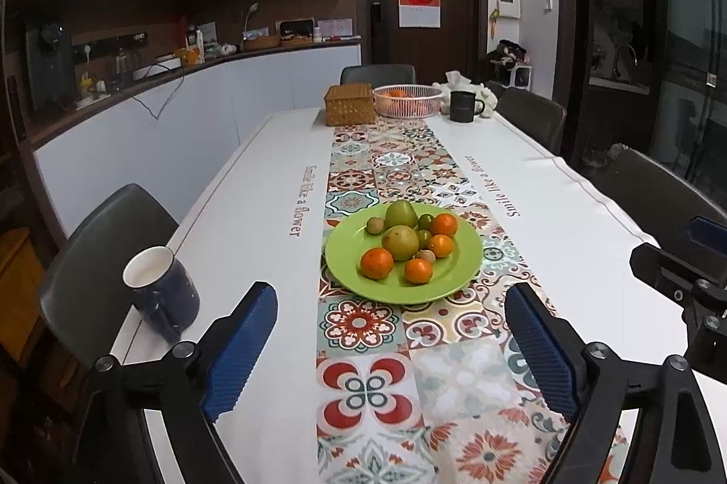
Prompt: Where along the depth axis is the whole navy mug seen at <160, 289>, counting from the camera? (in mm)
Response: Around 278 millimetres.

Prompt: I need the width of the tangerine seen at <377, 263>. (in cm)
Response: Around 4.1 centimetres.

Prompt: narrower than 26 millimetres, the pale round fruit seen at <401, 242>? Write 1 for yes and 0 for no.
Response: 0

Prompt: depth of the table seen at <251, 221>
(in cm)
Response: Around 53.2 centimetres.

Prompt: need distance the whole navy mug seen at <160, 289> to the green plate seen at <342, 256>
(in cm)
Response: Around 24.5 centimetres.

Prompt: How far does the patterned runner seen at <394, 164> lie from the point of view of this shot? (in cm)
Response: Around 72.4 centimetres.

